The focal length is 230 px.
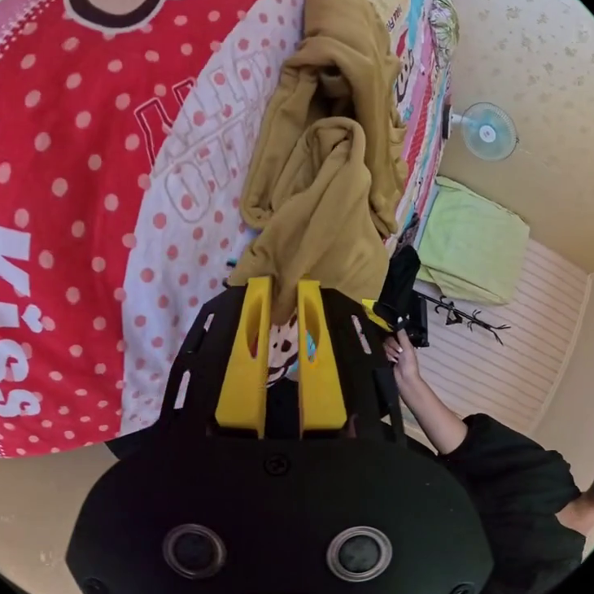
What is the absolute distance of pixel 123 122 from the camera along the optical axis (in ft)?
0.221

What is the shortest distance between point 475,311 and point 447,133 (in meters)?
1.782

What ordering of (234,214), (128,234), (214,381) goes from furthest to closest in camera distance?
(234,214) > (128,234) > (214,381)

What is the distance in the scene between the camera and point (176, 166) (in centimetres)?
10.2

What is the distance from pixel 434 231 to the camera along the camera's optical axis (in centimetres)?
185.7

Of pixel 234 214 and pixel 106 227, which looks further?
pixel 234 214

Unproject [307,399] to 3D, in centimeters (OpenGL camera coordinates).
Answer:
(0.4, -3.3, -6.9)

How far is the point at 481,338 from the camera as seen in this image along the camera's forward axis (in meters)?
1.994

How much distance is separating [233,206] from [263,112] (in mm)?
73

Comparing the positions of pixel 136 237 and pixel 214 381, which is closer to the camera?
pixel 214 381

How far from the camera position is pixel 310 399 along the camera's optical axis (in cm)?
6.9

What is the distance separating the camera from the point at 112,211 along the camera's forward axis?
8.4 cm

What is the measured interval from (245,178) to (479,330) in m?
2.755

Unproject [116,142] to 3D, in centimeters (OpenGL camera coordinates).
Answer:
(-8.3, 7.1, -7.0)

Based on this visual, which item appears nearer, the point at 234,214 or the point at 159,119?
the point at 159,119

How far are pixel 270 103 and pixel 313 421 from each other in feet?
0.613

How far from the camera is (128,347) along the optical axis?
0.117m

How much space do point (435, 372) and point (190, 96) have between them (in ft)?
9.186

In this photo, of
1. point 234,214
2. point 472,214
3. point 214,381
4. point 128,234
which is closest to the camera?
point 214,381

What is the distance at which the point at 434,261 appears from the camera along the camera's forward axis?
6.218 feet

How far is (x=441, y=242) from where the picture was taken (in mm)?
1847

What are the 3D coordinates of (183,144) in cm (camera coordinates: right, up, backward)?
(-6.2, 8.3, -9.9)

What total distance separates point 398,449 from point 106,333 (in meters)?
0.143
